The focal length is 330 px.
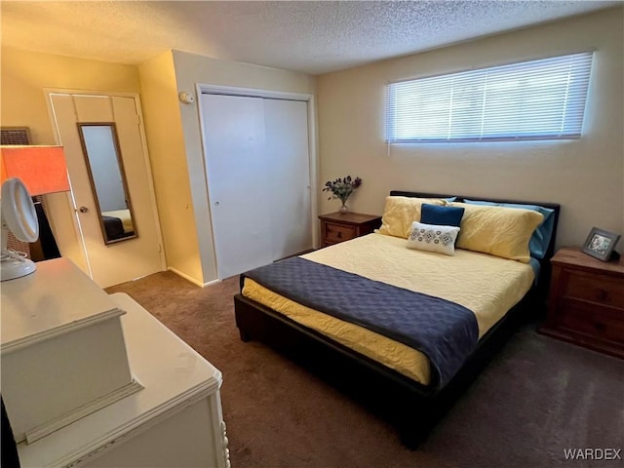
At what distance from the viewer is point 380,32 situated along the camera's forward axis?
2652 mm

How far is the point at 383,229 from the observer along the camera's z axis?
342 centimetres

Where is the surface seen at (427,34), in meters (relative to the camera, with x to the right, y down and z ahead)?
(0.95, -1.64, 2.73)

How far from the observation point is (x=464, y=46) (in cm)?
300

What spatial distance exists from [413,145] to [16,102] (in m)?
3.72

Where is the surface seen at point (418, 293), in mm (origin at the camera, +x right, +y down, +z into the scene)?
(659, 370, 2049)

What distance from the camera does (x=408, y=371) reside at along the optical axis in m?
1.58

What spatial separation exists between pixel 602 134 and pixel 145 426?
3299 millimetres

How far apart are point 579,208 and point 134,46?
154 inches

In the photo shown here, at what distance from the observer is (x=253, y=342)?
2.56 m

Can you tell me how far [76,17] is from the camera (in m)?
2.16

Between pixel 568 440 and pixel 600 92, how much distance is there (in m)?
2.36

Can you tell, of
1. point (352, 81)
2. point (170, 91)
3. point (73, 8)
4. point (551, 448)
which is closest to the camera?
point (551, 448)

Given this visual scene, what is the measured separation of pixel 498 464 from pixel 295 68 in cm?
388

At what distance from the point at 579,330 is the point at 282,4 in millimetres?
2993

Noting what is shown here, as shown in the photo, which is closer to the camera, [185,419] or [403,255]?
[185,419]

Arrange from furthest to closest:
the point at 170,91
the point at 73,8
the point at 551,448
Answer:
the point at 170,91
the point at 73,8
the point at 551,448

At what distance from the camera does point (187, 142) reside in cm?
322

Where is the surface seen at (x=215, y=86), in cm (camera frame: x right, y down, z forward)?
(-96, -148, 331)

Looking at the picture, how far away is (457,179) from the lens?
3.29 meters

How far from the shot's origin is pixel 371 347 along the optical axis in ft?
5.63

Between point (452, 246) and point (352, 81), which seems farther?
point (352, 81)

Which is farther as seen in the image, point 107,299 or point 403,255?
point 403,255
